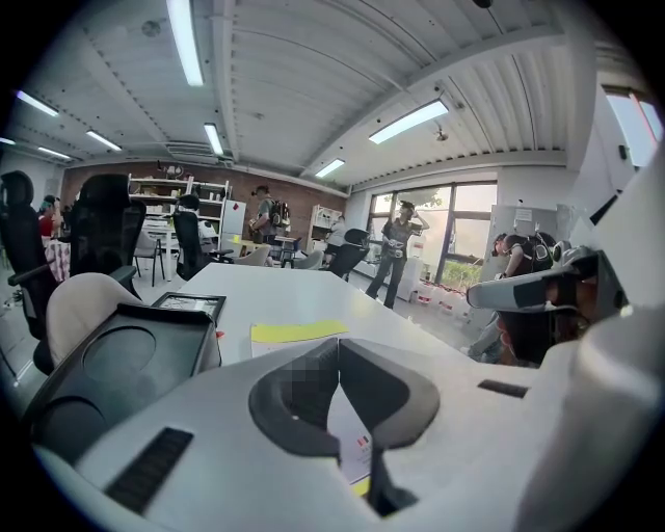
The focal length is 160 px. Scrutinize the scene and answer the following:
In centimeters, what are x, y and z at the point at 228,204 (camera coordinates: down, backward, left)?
(-138.5, -318.5, 254.1)

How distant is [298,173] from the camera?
13.660ft

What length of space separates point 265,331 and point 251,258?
1272 millimetres

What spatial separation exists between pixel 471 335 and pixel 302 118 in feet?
13.444

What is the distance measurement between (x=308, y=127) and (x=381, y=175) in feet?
7.562

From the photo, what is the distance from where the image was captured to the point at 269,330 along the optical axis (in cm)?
24.6

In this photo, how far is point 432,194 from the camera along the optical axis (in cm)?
301.5

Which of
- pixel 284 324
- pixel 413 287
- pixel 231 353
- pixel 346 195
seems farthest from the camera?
pixel 346 195

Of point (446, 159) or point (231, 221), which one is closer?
point (446, 159)

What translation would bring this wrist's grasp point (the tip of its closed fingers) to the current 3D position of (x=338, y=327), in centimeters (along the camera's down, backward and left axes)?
(7.9, -19.3, 0.2)

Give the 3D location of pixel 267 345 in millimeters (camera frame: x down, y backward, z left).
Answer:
(128, -213, 103)

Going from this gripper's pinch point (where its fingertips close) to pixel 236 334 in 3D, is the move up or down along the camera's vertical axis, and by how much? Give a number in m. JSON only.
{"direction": "down", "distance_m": 0.070}

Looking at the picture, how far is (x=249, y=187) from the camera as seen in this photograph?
3681mm

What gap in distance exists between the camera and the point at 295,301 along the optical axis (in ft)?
1.341

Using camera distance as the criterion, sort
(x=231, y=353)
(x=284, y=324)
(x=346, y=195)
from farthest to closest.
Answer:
(x=346, y=195)
(x=284, y=324)
(x=231, y=353)

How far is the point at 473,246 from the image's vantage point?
7.667ft

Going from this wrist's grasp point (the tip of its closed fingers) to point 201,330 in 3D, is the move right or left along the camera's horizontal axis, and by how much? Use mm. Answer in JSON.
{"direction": "left", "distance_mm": 151}

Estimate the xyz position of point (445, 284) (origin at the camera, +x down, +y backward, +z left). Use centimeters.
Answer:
(43.5, -272.6, -218.3)

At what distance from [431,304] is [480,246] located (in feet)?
4.646

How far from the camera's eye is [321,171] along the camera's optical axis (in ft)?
11.111

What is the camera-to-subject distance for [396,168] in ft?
10.651

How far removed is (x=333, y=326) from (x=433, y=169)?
3.574 metres

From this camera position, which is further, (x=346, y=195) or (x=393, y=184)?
(x=346, y=195)

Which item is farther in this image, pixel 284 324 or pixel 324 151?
pixel 324 151

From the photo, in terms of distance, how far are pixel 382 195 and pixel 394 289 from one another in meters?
3.188

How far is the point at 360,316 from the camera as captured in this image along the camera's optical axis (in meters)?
0.391

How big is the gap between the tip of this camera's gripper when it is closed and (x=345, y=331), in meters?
0.201
